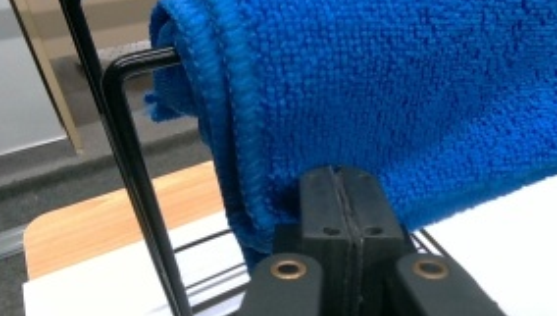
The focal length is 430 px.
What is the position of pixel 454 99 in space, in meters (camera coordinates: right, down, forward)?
(0.050, -0.017, 0.120)

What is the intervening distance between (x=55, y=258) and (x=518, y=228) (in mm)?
437

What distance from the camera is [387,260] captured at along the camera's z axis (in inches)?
2.97

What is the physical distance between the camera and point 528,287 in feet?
1.145

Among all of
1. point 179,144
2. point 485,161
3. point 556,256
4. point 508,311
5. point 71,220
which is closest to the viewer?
point 485,161

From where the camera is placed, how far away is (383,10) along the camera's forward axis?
10.6cm

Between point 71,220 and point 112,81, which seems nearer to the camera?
point 112,81

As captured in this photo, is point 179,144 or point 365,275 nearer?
point 365,275

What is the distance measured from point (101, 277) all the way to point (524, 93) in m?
0.340

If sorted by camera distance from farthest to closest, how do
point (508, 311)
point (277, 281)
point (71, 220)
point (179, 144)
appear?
point (179, 144)
point (71, 220)
point (508, 311)
point (277, 281)

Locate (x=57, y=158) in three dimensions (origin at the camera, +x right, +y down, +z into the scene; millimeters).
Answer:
(-705, 1, 1380)

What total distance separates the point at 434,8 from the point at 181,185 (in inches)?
15.43

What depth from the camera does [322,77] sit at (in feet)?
0.341

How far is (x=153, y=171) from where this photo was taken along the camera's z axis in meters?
1.365

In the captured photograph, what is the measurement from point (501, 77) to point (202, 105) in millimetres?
86

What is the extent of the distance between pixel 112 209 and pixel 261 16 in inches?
15.30

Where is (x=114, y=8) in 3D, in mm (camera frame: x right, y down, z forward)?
(-473, -430, 1262)

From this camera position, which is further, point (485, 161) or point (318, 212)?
point (485, 161)

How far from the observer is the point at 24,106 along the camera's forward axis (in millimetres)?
1256

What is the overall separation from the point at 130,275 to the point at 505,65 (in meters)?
0.326

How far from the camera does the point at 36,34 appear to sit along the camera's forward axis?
1.185m

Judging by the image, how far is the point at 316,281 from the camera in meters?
0.063

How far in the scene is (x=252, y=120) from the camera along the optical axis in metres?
0.102
